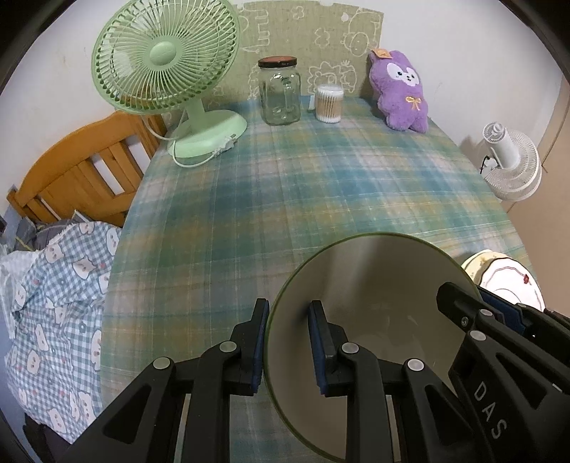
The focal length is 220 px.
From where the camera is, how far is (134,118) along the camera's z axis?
1.207 ft

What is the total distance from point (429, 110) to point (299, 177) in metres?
0.555

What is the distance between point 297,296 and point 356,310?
0.170 ft

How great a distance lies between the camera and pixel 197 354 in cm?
18.8

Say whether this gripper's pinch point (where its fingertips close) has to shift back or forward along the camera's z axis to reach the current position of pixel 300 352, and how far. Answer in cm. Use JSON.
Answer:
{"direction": "back", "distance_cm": 1.9}

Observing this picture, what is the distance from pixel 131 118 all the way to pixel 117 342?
50.3 cm

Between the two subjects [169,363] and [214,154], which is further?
[214,154]

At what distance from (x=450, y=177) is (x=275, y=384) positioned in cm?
43.1

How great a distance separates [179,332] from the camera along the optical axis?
0.199 metres

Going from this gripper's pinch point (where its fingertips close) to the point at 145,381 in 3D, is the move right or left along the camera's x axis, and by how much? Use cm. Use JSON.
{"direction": "left", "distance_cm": 4.8}

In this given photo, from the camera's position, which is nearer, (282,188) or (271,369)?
(271,369)

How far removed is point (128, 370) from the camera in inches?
6.74

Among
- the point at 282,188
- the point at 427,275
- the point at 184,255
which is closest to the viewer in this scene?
the point at 427,275

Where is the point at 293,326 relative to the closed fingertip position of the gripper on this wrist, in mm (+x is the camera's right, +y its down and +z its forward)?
(4, 5, -22)

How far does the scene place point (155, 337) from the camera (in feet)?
0.639

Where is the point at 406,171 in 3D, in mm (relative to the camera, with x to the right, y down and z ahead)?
(200, -129, 312)

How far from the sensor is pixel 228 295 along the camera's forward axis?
220 millimetres

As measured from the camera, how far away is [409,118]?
35.7 centimetres

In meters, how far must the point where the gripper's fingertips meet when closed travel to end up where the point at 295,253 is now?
0.116

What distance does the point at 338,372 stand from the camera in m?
0.069

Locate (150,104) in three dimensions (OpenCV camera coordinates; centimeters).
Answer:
(-19.6, -20.5, 21.6)

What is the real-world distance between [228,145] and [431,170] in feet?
1.210

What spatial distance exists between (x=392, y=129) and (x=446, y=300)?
16.95 inches

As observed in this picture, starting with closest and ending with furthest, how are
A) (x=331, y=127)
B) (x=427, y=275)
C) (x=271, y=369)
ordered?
1. (x=271, y=369)
2. (x=427, y=275)
3. (x=331, y=127)

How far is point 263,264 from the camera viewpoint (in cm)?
23.7

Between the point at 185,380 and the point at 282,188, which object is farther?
the point at 282,188

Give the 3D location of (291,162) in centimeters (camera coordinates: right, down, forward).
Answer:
(0.7, -13.3, 32.3)
